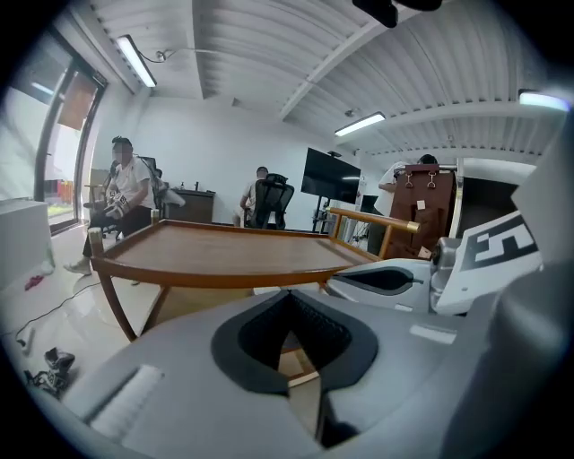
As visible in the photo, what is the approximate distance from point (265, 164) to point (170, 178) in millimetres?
1968

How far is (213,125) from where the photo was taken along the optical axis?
7.028 ft

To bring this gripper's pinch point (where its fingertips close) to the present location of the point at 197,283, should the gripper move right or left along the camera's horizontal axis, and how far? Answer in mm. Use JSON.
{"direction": "left", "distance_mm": 129}

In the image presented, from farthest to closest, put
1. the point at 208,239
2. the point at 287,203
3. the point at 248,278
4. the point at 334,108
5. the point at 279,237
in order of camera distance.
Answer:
the point at 334,108 > the point at 287,203 > the point at 279,237 > the point at 208,239 > the point at 248,278

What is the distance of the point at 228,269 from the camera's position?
0.20m

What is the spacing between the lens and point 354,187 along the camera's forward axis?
2.39 m

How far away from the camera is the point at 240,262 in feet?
0.79

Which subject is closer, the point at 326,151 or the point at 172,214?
the point at 172,214

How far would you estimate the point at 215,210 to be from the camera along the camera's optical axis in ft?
8.44

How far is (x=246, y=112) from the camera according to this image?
2.33m

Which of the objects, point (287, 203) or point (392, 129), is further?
point (392, 129)

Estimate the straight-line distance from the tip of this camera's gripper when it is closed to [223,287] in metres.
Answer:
0.12

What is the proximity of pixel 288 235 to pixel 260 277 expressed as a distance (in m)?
0.32

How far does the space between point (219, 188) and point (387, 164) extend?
17.474ft

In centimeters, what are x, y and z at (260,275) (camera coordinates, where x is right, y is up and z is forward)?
(-3.9, -7.2, 18.8)

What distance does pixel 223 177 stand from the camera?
2.49 metres

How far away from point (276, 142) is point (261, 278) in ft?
10.65

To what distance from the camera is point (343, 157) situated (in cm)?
360.4

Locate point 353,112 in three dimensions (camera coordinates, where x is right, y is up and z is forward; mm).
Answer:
(1142, 1958, 1765)

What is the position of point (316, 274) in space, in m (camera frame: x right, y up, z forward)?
(0.050, -0.085, 0.225)

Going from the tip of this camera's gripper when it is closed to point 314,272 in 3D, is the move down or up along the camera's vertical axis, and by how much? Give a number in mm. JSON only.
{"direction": "down", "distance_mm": 28}

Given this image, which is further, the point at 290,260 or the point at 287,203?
the point at 287,203

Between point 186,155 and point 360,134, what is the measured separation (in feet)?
12.65

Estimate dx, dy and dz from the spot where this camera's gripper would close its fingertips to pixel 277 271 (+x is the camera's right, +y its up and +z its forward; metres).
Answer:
(-0.025, -0.027, 0.123)

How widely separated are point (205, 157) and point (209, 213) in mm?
1152

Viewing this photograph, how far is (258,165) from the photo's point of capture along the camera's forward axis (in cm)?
272.0

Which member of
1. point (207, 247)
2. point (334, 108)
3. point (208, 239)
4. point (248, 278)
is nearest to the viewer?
point (248, 278)
